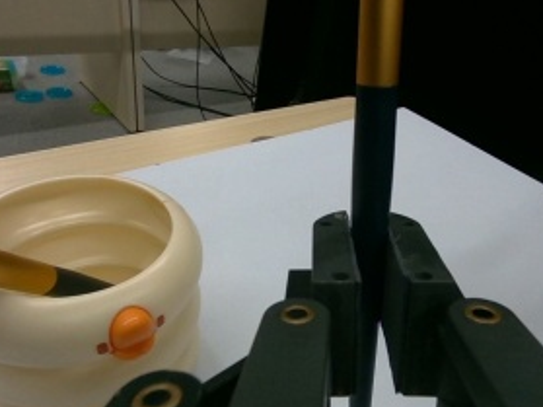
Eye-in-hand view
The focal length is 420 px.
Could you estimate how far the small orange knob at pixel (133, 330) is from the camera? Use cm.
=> 15.9cm, roughly.
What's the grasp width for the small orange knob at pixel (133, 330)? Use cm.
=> Somewhere near 1.6cm.
